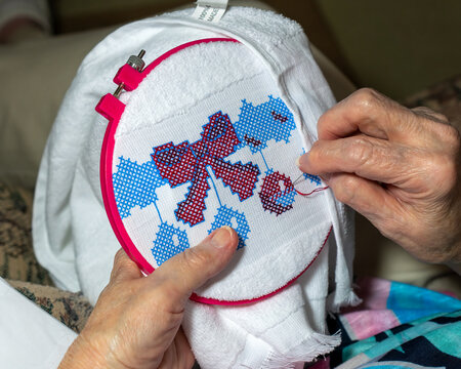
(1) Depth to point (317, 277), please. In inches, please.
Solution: Approximately 23.7 inches
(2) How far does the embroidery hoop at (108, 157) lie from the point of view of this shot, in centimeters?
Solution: Approximately 53.3 centimeters
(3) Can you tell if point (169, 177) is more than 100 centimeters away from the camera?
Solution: No
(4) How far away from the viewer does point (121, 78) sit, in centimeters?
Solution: Approximately 54.1 centimeters
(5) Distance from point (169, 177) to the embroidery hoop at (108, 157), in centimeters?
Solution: Approximately 4.6 centimeters
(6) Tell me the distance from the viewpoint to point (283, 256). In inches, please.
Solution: Approximately 22.3 inches
